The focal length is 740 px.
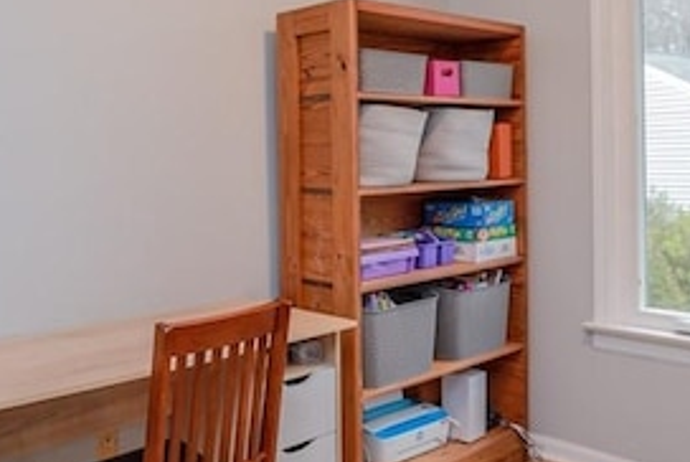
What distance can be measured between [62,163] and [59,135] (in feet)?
0.28

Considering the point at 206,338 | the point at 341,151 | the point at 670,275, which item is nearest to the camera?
the point at 206,338

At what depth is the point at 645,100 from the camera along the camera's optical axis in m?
3.09

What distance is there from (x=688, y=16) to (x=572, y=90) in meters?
0.46

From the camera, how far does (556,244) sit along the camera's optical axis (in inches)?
129

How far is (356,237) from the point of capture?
248 centimetres

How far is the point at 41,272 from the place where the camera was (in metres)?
2.06

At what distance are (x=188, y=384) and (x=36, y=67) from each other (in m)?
1.05

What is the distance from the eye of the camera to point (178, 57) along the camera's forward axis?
238cm

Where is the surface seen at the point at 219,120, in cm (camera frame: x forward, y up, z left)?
(253, 39, 44)

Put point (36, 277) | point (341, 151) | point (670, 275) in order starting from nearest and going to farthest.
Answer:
point (36, 277) → point (341, 151) → point (670, 275)

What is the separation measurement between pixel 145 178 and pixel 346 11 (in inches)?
33.2

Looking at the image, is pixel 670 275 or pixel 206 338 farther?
pixel 670 275

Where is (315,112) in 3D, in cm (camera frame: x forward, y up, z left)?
(255, 41, 11)

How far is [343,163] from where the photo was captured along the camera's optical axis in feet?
8.06

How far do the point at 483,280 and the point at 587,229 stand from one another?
44cm

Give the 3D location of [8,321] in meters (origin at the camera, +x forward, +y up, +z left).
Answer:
(2.00, -0.26, 0.96)

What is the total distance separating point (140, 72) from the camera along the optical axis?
228cm

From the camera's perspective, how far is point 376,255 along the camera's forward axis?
8.84 feet

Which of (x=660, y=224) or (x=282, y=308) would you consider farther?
(x=660, y=224)

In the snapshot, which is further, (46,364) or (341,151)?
(341,151)

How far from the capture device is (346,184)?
2.46m

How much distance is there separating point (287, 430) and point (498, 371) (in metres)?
1.45
